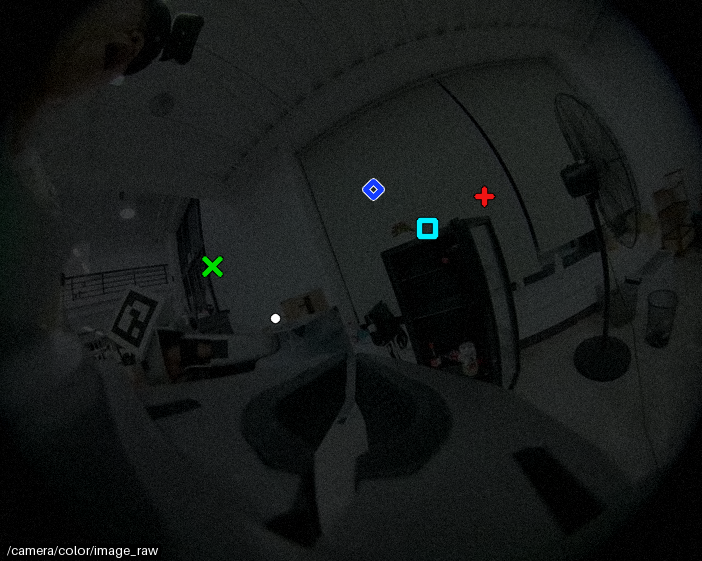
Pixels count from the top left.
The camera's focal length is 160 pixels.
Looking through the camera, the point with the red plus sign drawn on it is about 3.4 ft away.
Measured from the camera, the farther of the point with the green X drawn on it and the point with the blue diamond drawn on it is the point with the green X drawn on it.
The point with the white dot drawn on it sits 6.1 ft from the camera.
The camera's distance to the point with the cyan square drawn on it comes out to 4.2 ft.
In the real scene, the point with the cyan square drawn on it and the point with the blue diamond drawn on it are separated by 2.0 ft, point to point.
